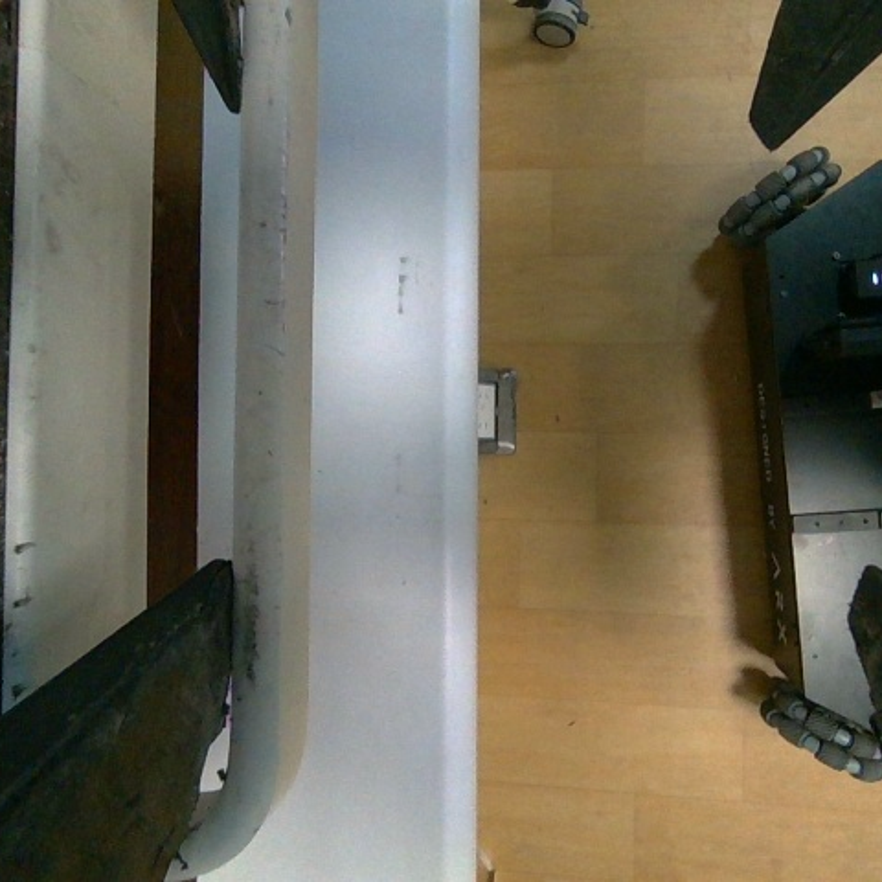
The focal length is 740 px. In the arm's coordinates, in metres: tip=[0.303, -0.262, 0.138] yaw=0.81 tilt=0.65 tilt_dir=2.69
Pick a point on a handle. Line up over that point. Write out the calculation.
Handle: at (276, 462)
Spot straight below the gripper: (616, 534)
Offset right in the picture ≈ -0.031 m
Offset up in the picture ≈ 0.018 m
Picture right, in the arm's axes = (cos(yaw), sin(yaw)) = (cos(0.81), sin(0.81)) = (0.689, 0.724)
Picture up, in the arm's axes = (-sin(yaw), cos(yaw)) = (-0.724, 0.689)
Move = offset right · picture right + offset up · picture up = -0.031 · (0.689, 0.724) + 0.018 · (-0.724, 0.689) = (-0.034, -0.010) m
Target = tip + move = (0.303, -0.262) + (-0.034, -0.010) = (0.269, -0.272) m
Distance to move = √((-0.034)² + (-0.010)²) = 0.035 m
Lined up before moving (within 0.02 m)? 0.035 ≥ 0.02, so no
